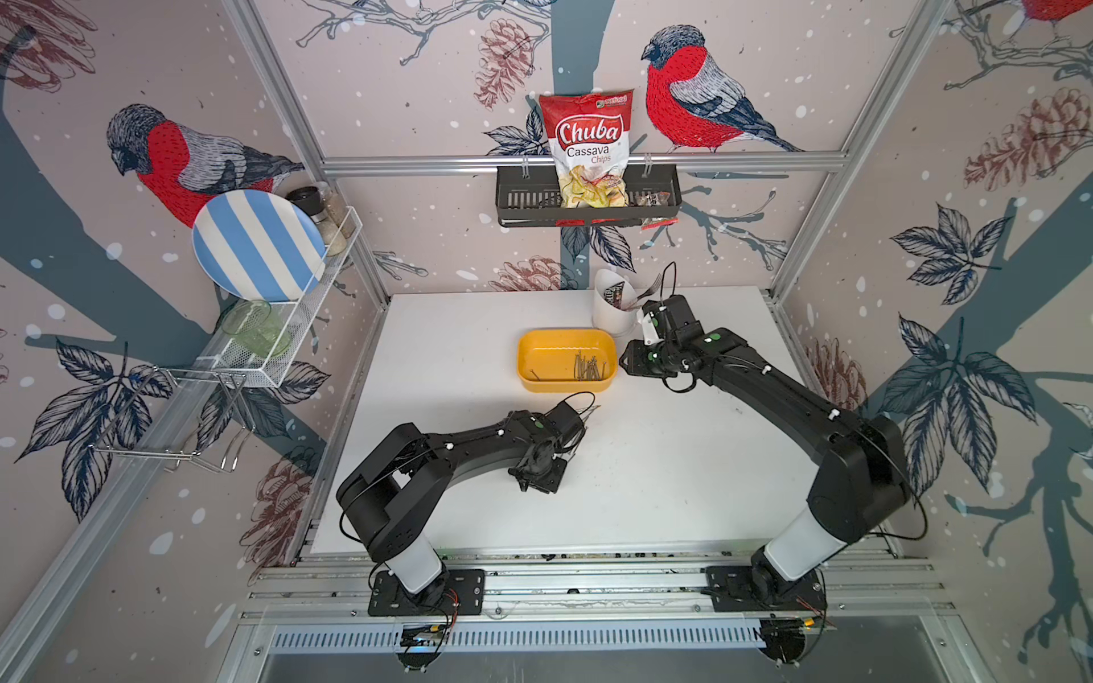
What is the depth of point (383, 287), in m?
1.24
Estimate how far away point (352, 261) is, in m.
1.13
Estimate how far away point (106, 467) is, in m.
0.53
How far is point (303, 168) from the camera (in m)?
0.92
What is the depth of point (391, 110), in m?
0.89
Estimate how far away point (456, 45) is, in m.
0.80
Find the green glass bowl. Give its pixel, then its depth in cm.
(254, 327), 68.4 cm
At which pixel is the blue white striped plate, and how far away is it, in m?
(256, 245), 0.733 m
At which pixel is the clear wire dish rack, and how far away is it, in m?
(181, 417), 0.582 m
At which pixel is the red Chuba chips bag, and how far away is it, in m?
(588, 131), 0.813 m
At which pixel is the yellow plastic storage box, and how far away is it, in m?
(550, 361), 1.079 m
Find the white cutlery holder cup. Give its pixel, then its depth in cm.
(615, 311), 102.6 cm
